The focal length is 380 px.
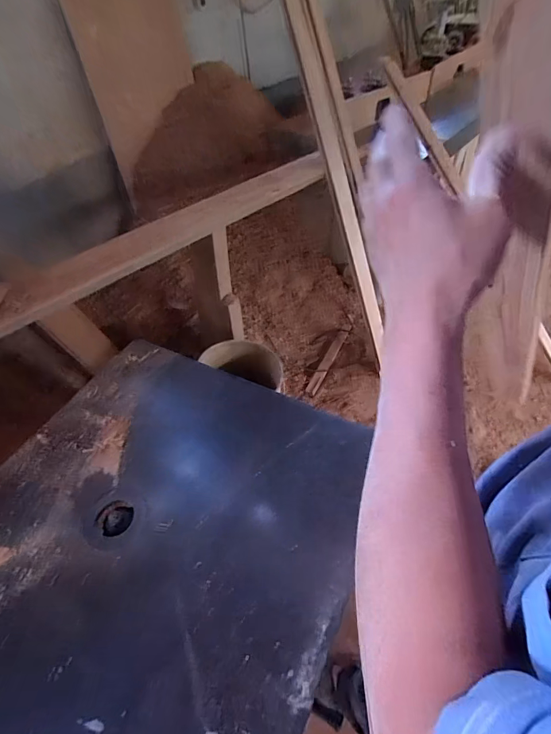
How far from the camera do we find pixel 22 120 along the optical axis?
4.405 feet

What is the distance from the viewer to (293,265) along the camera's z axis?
1.891m

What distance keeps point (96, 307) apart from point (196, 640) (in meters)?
1.514

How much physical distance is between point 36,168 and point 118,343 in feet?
2.418

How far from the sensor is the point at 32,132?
1387mm

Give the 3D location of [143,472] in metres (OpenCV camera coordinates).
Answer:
(-0.210, 0.168, 0.603)

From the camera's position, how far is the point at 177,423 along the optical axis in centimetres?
65.5

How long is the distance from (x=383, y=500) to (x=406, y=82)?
191.1 cm

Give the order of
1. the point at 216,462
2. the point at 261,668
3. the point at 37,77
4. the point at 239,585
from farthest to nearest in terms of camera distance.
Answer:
the point at 37,77 → the point at 216,462 → the point at 239,585 → the point at 261,668

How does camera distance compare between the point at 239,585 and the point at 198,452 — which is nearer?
the point at 239,585

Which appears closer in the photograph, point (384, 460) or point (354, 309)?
point (384, 460)

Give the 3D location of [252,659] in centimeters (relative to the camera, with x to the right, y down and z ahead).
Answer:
(-2.7, 34.4, 44.7)

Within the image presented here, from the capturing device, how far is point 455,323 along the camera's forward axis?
22.9 cm

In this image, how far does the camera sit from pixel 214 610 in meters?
0.480

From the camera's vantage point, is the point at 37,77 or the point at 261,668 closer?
the point at 261,668

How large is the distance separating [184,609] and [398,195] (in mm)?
517

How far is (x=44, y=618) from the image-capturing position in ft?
1.578

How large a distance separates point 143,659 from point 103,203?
1.718m

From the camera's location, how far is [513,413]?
61.43 inches

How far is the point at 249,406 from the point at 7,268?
1491mm

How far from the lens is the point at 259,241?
1768mm

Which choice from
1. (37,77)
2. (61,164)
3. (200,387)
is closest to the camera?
(200,387)

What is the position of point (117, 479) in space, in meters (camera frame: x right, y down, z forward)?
(-0.247, 0.177, 0.598)
